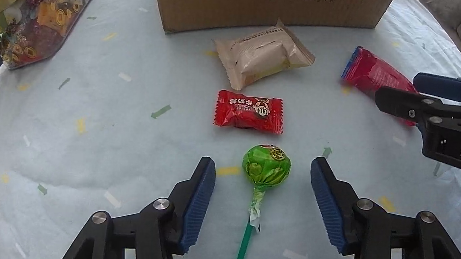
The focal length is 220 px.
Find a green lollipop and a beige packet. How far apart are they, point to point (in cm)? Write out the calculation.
Green lollipop: at (266, 168), depth ≈ 10.9 cm
Beige packet: at (263, 59), depth ≈ 14.8 cm
Difference in the image plane ≈ 6.3 cm
Depth difference = 14.8 - 10.9 = 3.9 cm
Distance = √(difference in the image plane² + depth difference²) = √(6.3² + 3.9²) = 7.4 cm
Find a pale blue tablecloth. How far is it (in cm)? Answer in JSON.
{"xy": [83, 148], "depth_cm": 11.6}
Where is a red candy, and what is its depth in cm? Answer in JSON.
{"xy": [249, 112], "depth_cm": 13.5}
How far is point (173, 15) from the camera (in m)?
0.16
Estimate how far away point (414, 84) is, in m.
0.17
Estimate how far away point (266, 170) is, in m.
0.11
